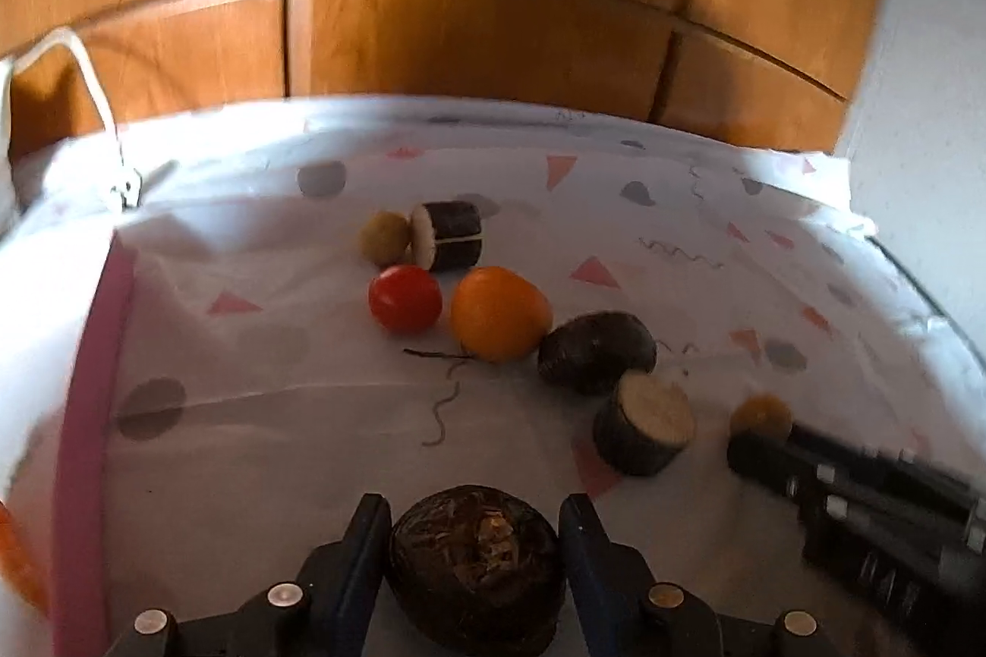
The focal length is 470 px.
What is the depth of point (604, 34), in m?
0.363
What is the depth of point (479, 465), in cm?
15.1
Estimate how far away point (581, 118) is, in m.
0.406
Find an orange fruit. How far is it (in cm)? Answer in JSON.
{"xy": [499, 314], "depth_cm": 17.0}
